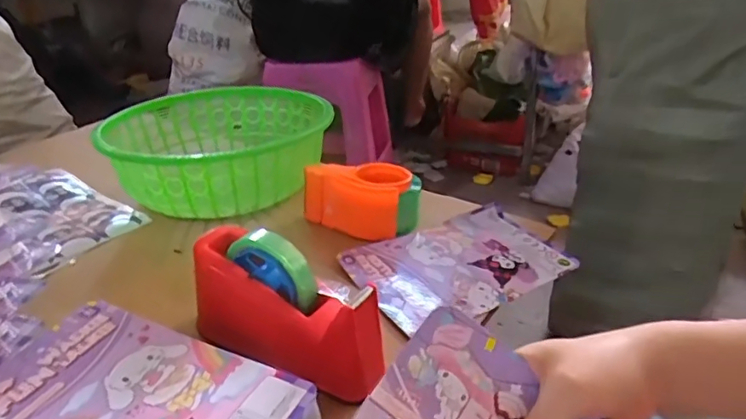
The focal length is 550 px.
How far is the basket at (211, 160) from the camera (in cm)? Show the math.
Edges: (95, 149), (333, 110)
Actual span ≈ 37.2 cm
Span in pixels = √((333 − 95)² + (149 − 110)²) = 241 px
Distance from the camera = focal length × actual span / span in pixels = 550 × 37.2 / 241 = 84.9 cm
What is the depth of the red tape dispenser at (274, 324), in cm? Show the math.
Edges: (194, 270), (384, 354)
Actual span ≈ 19.1 cm
Span in pixels = √((384 − 194)² + (354 − 270)²) = 208 px
Distance from the camera = focal length × actual span / span in pixels = 550 × 19.1 / 208 = 50.5 cm
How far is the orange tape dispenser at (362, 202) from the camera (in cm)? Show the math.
Edges: (304, 201), (418, 201)
Actual span ≈ 15.5 cm
Span in pixels = 418 − 304 = 114 px
Distance from the camera = focal length × actual span / span in pixels = 550 × 15.5 / 114 = 74.8 cm
